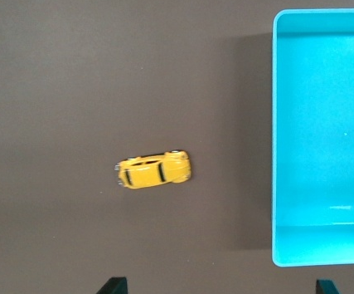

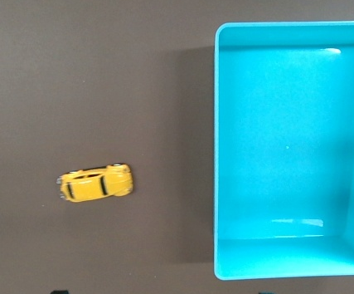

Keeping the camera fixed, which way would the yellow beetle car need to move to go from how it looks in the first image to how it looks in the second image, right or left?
left

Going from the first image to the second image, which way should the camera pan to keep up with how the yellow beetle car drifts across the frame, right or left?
left

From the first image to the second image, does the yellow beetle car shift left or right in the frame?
left

